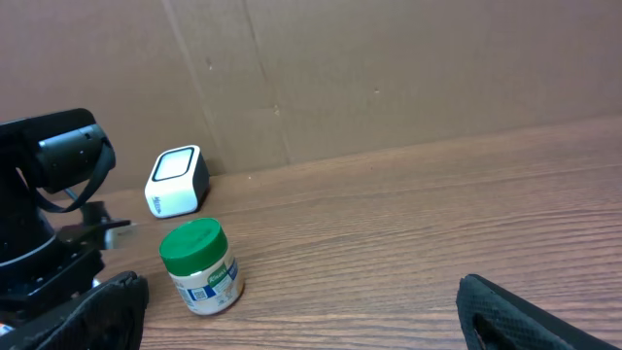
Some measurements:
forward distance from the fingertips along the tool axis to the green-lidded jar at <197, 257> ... 0.170 m.
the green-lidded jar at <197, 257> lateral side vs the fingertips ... Left.
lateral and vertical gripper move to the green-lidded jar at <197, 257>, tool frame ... 0.108 m to the left, then 0.128 m down.
